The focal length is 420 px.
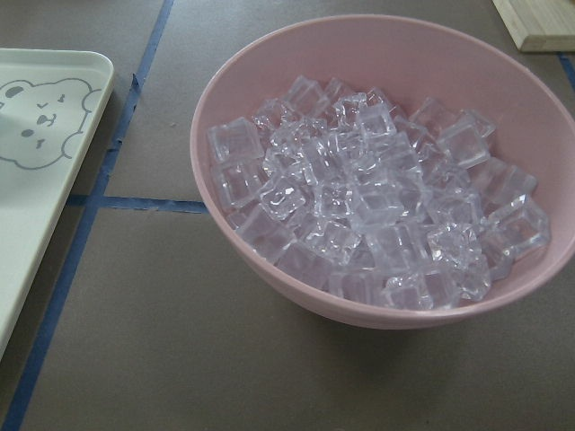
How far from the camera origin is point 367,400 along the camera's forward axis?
23.5 centimetres

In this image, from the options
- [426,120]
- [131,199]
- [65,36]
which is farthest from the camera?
[65,36]

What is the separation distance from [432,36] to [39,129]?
0.304 m

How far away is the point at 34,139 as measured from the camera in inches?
13.06

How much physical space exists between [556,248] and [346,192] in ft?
0.348

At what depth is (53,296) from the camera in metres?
0.263

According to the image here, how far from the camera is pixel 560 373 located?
0.799ft

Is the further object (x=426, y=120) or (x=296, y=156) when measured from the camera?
(x=426, y=120)

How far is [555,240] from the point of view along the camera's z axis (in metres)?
0.203

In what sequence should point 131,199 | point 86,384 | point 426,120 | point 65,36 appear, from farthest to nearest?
point 65,36, point 131,199, point 426,120, point 86,384

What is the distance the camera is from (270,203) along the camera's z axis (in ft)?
0.741

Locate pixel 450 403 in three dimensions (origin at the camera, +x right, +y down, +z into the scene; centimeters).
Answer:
(9.1, 10.4, 23.4)

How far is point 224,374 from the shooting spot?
24.1 cm

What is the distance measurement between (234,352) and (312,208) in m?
0.097

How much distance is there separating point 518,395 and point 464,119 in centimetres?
16.3

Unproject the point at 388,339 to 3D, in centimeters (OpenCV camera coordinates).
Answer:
(6.1, 7.4, 25.3)

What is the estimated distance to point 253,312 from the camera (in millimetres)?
261

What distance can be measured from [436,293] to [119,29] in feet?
1.281

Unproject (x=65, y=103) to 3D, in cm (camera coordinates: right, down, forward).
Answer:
(-18.9, -9.7, 35.4)

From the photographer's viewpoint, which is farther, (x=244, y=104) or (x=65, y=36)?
(x=65, y=36)

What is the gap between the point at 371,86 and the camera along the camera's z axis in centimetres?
28.1

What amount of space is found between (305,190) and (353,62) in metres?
0.099

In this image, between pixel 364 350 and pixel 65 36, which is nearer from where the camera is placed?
pixel 364 350
